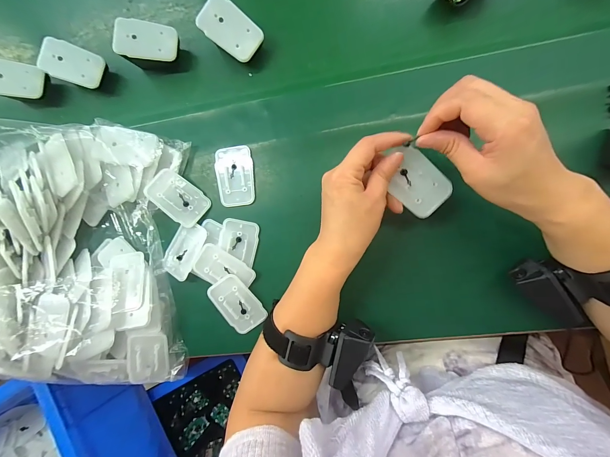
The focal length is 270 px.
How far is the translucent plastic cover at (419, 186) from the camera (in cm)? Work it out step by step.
Opposite edges: (386, 152), (440, 206)
Actual span ≈ 7.4 cm
Apparent span = √((440 - 386)² + (206 - 152)²) = 76 px
Distance from the camera = focal length × actual span / apparent span = 270 × 7.4 / 76 = 26.3 cm
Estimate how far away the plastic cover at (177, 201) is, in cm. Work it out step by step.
Opposite edges: (153, 177), (201, 216)
Actual span ≈ 7.3 cm
Apparent span = √((201 - 153)² + (216 - 177)²) = 62 px
Distance from the camera = focal length × actual span / apparent span = 270 × 7.3 / 62 = 31.8 cm
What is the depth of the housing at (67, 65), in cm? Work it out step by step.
Opposite edges: (39, 52), (103, 73)
Actual span ≈ 8.3 cm
Apparent span = √((103 - 39)² + (73 - 52)²) = 67 px
Distance from the camera = focal length × actual span / apparent span = 270 × 8.3 / 67 = 33.4 cm
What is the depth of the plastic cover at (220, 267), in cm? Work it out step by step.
Opposite edges: (199, 256), (249, 286)
Actual span ≈ 6.8 cm
Apparent span = √((249 - 199)² + (286 - 256)²) = 58 px
Distance from the camera = focal length × actual span / apparent span = 270 × 6.8 / 58 = 31.7 cm
